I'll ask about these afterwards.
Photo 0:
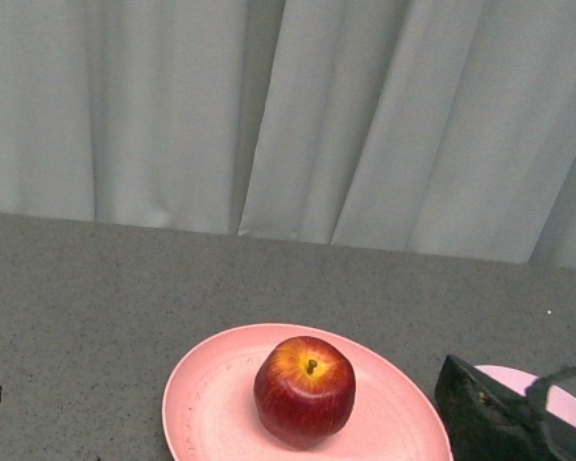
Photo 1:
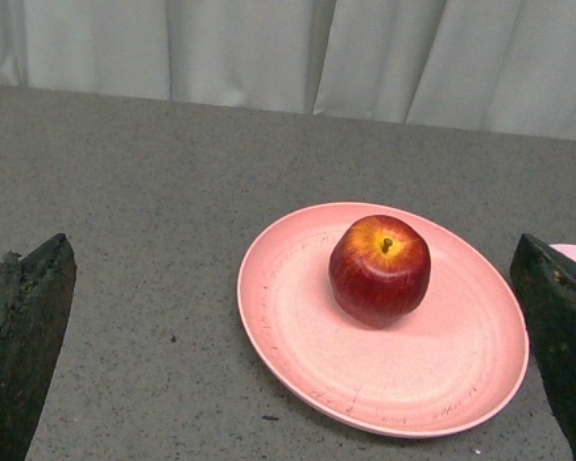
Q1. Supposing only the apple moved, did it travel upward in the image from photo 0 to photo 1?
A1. yes

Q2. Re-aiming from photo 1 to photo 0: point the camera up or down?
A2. up

